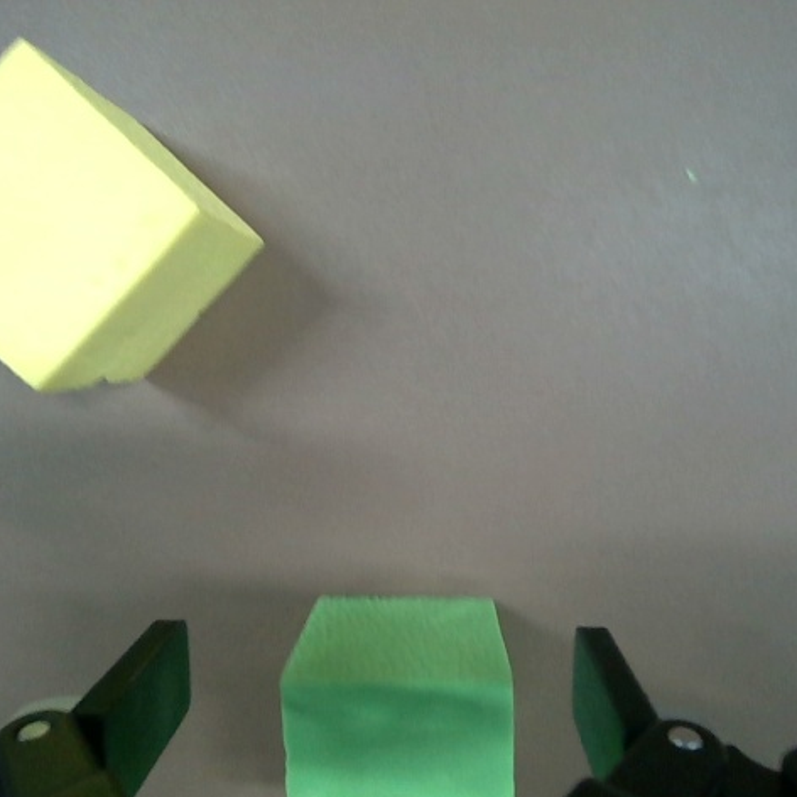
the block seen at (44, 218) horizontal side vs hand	left
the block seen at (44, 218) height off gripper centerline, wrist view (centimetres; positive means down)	-11
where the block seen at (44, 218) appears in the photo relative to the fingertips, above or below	above
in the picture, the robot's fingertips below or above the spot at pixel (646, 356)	below
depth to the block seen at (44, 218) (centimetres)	16
